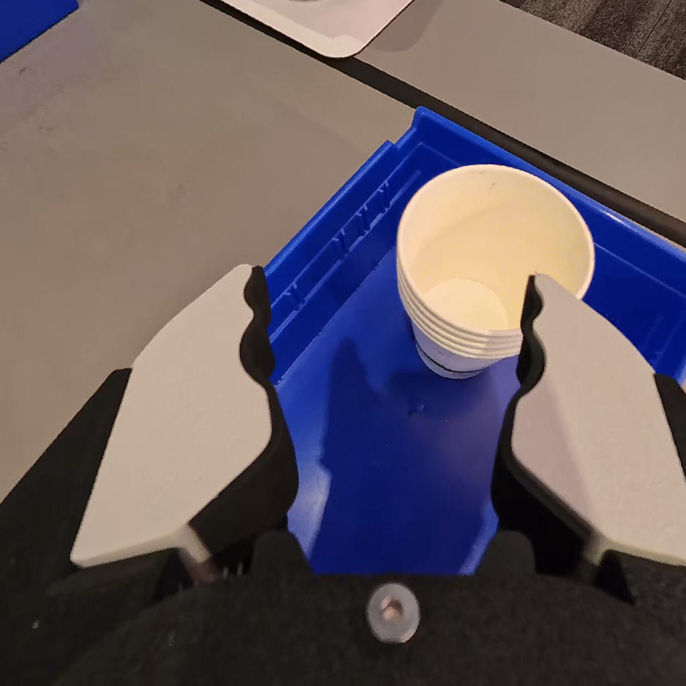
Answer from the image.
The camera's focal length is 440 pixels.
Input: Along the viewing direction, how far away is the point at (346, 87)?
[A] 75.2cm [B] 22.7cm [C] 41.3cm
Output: C
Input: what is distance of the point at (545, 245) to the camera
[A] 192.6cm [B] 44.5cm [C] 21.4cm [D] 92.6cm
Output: C
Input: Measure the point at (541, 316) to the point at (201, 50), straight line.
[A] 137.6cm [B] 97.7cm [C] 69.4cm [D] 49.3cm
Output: D
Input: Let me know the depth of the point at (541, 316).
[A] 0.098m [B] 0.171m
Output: A
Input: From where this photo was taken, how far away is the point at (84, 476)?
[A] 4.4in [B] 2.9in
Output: B
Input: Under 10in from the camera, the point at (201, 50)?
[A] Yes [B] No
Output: B
